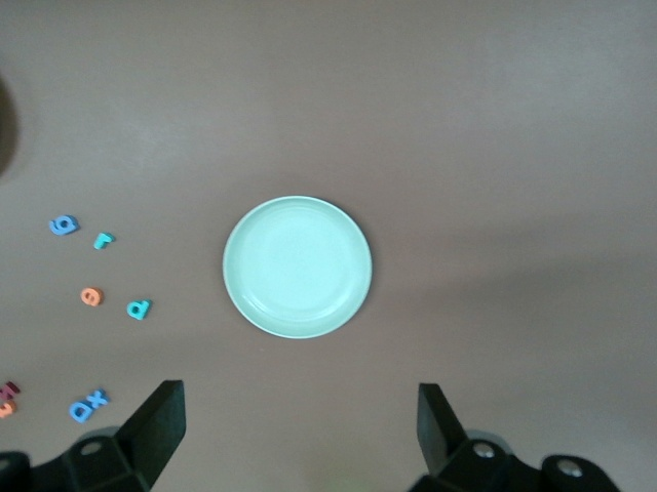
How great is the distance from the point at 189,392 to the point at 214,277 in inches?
7.43

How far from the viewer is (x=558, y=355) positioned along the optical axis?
0.582 meters

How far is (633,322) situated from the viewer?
57.1 cm

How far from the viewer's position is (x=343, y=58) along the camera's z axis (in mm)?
507

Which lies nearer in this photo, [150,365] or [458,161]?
[458,161]

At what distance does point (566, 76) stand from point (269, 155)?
399 mm

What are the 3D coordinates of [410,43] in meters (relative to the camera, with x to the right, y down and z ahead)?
(0.101, -0.260, 0.502)

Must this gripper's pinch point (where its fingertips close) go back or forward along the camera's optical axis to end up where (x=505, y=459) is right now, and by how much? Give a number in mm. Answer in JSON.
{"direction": "back", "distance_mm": 63}

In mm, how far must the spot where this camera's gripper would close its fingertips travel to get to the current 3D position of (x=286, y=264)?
397

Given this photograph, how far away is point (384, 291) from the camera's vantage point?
567mm

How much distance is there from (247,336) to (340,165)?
281 mm

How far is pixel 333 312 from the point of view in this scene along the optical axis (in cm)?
56.4

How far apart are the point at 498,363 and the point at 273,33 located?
0.555 m

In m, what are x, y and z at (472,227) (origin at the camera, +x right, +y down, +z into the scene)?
(0.195, -0.028, 0.547)

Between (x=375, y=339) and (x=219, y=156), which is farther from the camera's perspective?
(x=375, y=339)

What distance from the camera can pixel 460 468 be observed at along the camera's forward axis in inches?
3.84

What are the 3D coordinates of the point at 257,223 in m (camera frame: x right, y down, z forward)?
(-0.100, -0.032, 0.539)

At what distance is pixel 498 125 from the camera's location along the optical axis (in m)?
0.520

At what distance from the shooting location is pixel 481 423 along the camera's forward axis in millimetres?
606

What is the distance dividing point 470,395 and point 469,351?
7.2cm

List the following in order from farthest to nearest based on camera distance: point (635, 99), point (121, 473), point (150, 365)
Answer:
point (150, 365), point (635, 99), point (121, 473)

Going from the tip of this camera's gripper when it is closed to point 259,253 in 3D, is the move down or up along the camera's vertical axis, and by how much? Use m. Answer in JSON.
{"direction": "up", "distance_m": 0.051}

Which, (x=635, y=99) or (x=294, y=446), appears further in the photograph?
(x=294, y=446)

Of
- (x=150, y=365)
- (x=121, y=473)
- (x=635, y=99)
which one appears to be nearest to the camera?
(x=121, y=473)

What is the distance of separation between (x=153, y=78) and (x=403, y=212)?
375 millimetres

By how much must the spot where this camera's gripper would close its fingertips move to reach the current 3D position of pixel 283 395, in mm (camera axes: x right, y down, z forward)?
(-61, 165, 438)

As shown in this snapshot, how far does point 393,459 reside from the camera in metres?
0.621
